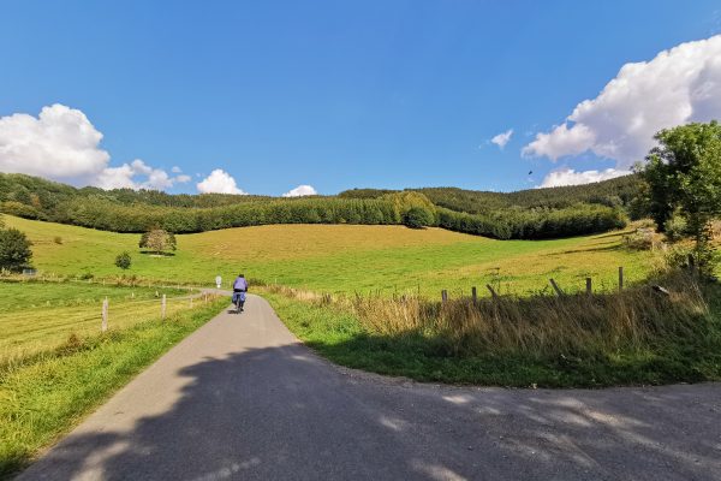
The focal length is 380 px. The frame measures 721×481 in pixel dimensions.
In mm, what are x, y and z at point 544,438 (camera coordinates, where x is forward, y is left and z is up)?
(4164, -2037, -2183)

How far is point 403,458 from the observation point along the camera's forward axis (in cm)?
382

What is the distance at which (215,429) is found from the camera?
4793 mm

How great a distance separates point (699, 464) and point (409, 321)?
7.21m

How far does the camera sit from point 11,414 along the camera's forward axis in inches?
213

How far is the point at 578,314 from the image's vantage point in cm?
840

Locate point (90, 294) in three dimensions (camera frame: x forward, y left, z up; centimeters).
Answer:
(3881, 2777, -551)

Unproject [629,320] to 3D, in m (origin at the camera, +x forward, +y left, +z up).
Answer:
(7.55, -5.38, -1.60)

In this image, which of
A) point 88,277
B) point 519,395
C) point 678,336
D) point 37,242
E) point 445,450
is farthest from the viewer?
point 37,242

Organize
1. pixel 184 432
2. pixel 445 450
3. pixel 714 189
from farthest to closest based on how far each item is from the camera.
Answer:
pixel 714 189 → pixel 184 432 → pixel 445 450

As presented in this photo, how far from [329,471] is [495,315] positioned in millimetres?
6374

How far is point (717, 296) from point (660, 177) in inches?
927

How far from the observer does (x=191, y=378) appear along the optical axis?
7480 millimetres

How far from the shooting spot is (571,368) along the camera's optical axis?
6.56 metres

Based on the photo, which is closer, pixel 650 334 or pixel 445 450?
pixel 445 450

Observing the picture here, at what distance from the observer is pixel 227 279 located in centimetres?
5766

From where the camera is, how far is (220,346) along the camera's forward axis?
36.3 feet

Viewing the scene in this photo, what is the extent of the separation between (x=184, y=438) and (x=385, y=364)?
4.10 meters

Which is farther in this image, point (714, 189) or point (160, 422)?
point (714, 189)

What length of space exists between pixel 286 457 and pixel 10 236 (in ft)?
247

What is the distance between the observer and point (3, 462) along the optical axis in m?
4.04

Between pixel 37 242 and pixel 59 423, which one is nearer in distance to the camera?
pixel 59 423

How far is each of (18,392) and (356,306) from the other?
10206mm
